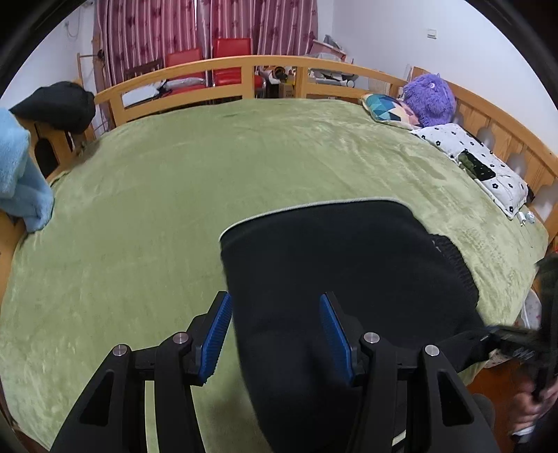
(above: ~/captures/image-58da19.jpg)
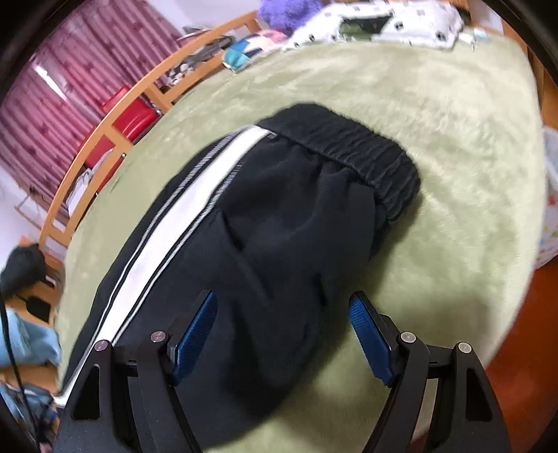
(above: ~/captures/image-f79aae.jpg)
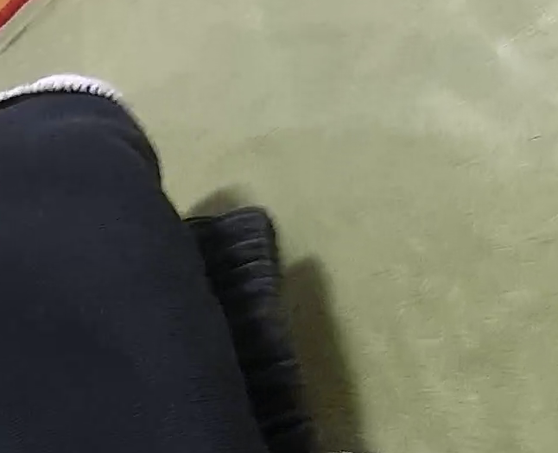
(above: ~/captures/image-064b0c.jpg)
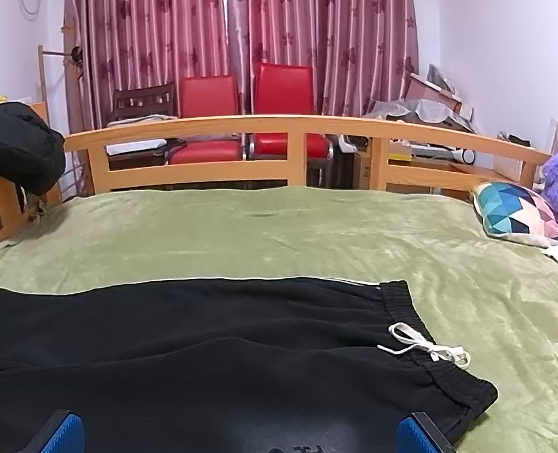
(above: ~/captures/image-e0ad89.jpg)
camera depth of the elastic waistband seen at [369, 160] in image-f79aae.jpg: 127 mm
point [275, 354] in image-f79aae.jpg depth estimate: 116 mm
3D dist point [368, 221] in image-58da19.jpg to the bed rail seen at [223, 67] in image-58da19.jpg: 963 mm
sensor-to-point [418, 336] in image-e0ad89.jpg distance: 497 mm
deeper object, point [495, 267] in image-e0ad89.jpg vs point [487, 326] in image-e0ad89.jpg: point [495, 267] in image-e0ad89.jpg
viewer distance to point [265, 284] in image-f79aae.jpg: 129 mm
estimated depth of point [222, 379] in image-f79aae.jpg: 115 mm
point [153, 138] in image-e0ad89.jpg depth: 1112 mm
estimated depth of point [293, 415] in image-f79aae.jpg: 105 mm
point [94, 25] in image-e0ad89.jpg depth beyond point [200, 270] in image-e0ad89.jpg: 1319 mm
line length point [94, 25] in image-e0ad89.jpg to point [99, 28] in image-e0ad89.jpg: 55 mm
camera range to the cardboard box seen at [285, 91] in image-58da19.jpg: 1492 mm
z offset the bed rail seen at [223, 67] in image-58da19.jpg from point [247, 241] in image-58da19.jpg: 457 mm
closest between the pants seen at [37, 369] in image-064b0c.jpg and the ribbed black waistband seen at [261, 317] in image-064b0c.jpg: the pants
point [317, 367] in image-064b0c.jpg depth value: 141 mm
